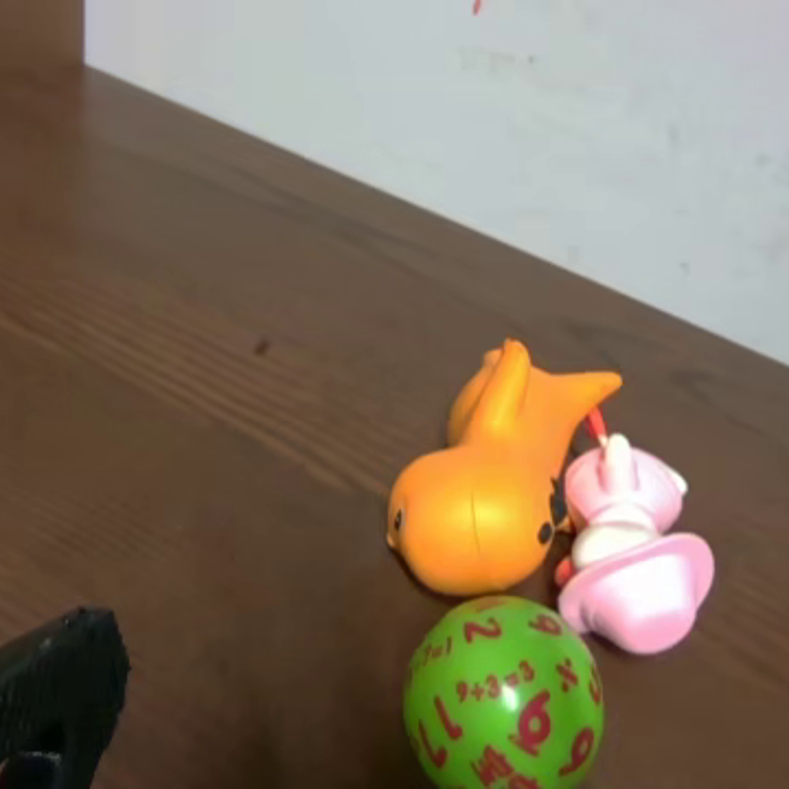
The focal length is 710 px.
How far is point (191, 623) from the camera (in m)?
0.27
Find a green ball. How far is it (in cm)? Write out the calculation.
Location: (505, 715)
Edges: (406, 692), (599, 692)
Size in pixels = 599 - 406 = 193 px
Actual size: about 6.1 cm
Distance from the camera = focal length * actual size / size in pixels = 710 * 6.1 / 193 = 22.4 cm
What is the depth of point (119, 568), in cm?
27.4
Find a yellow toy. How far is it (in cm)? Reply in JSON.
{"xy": [472, 527], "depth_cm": 27.4}
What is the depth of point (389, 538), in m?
0.30
